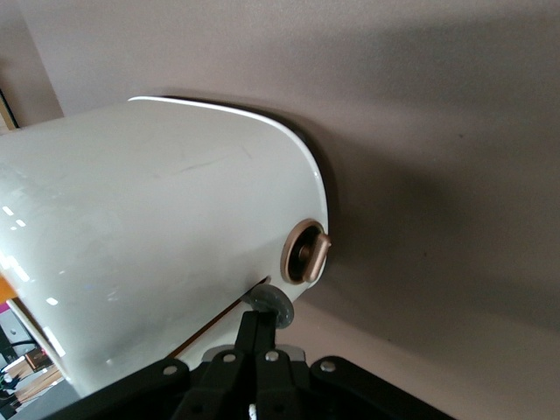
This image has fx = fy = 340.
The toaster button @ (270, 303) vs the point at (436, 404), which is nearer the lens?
The toaster button @ (270, 303) is closest.

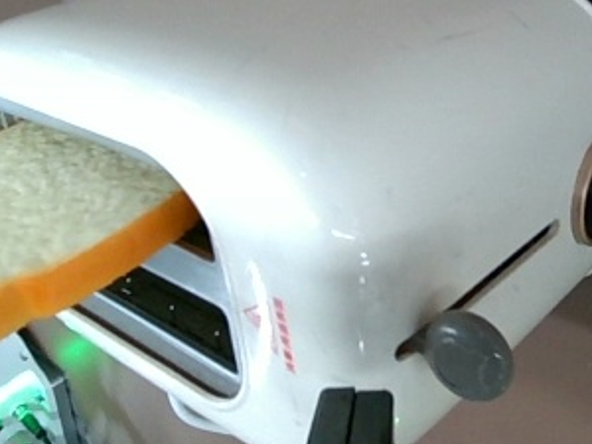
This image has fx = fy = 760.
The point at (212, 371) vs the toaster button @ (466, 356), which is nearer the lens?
The toaster button @ (466, 356) is closest.

